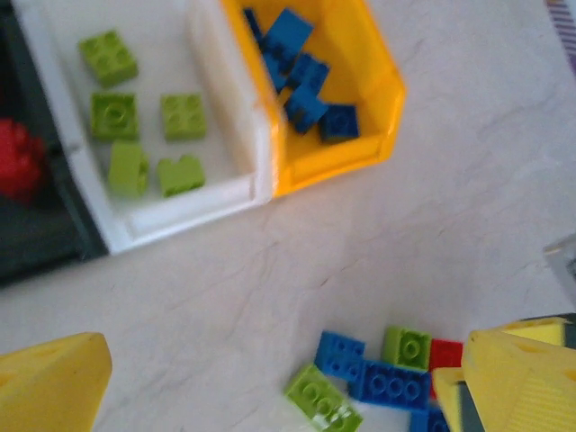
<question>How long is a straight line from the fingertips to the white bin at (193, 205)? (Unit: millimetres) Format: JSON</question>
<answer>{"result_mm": 172}</answer>
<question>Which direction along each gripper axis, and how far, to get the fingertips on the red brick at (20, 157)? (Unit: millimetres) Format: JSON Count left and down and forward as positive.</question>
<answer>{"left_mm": 151, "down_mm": -15, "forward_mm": 127}</answer>
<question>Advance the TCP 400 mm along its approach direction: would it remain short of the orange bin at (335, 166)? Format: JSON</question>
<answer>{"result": false}</answer>
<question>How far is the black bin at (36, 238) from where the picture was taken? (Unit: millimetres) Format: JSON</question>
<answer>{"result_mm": 210}</answer>
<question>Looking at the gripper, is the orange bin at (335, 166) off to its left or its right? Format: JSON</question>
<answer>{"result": "right"}</answer>
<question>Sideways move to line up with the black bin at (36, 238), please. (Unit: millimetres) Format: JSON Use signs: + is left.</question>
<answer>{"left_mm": 148}</answer>
